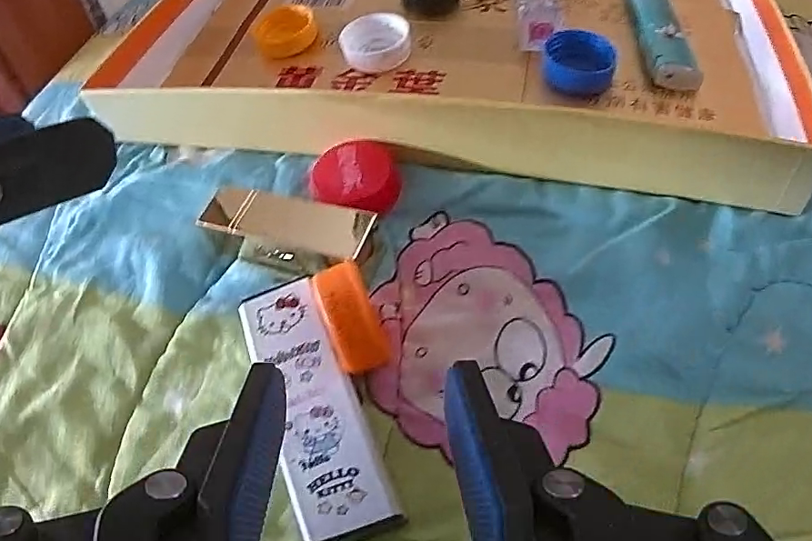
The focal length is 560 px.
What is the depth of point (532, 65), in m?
0.223
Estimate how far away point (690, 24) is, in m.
0.226
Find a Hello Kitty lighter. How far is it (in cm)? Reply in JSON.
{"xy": [320, 431], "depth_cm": 13.8}
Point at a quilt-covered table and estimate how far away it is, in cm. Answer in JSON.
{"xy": [692, 461], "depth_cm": 12.1}
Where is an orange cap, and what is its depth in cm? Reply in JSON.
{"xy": [352, 315], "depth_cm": 15.2}
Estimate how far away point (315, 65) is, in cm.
24.9
